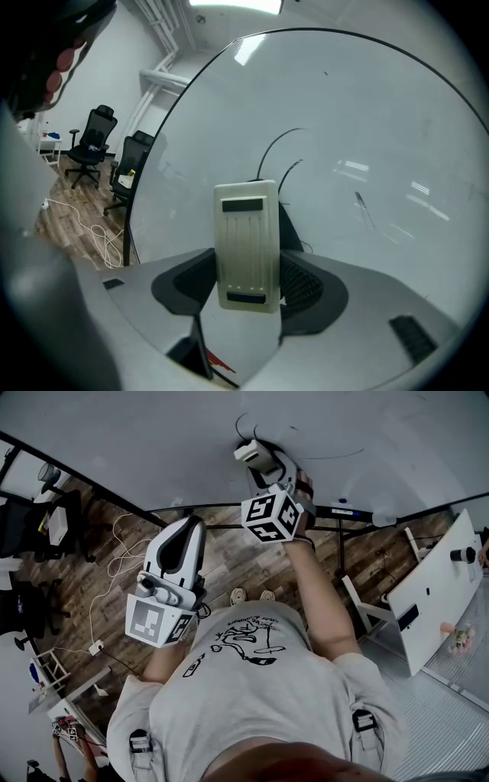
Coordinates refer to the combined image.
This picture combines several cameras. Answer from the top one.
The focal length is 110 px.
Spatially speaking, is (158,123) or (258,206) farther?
(158,123)

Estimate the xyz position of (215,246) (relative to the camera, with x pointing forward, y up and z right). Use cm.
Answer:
(8.6, -4.1, -2.6)

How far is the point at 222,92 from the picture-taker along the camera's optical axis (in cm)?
19.5

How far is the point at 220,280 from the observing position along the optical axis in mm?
80

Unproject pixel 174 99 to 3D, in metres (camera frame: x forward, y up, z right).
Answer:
(1.702, 1.972, -1.492)

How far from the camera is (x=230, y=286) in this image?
78mm

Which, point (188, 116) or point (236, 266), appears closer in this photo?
point (236, 266)

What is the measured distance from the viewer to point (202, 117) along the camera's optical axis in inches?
8.33

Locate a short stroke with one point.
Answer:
(364, 207)

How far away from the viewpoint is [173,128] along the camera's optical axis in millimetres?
265

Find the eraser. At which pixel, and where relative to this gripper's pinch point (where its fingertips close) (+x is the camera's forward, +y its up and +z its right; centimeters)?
(247,244), offset (-2.4, 1.7, 0.6)

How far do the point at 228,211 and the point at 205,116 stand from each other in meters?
0.227

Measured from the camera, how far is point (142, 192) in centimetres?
32.2

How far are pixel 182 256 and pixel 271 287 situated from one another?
6.8 centimetres

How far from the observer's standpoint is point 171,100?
1701 millimetres

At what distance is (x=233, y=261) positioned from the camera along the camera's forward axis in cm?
8.2

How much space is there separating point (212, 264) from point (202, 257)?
0.53 inches

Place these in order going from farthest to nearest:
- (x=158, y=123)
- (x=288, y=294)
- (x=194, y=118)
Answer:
(x=158, y=123) > (x=194, y=118) > (x=288, y=294)

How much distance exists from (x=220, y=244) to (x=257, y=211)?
0.040 meters
